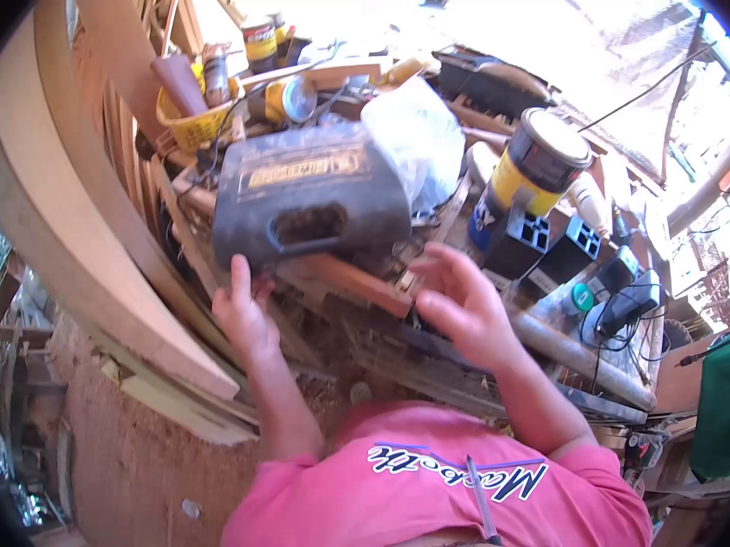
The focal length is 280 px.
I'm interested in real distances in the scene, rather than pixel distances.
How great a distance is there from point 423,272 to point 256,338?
8.70 inches

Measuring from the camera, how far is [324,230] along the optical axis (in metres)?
0.399

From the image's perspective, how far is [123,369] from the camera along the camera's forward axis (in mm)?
470

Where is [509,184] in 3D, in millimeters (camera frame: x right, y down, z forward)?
(193, -119, 326)

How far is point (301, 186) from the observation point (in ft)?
1.180

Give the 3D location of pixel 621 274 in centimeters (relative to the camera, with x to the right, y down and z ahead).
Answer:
(43.7, 0.0, 32.7)

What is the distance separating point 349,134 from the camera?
412 mm

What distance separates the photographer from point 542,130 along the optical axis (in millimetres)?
248

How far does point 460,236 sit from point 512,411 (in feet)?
1.004

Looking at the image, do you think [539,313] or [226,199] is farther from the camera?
[539,313]

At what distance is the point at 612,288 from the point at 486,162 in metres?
0.336

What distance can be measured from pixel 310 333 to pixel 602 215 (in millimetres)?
1383

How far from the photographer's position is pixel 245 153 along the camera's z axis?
0.393 meters

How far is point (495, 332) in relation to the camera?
257 mm

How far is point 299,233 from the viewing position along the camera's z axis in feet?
1.267

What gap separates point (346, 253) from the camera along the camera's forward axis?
1.303 ft

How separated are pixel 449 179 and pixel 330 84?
36.4 centimetres

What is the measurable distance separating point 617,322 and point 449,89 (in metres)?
0.681

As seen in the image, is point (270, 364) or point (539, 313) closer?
point (270, 364)

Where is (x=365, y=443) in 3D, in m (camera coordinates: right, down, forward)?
(-0.001, 0.191, 0.275)
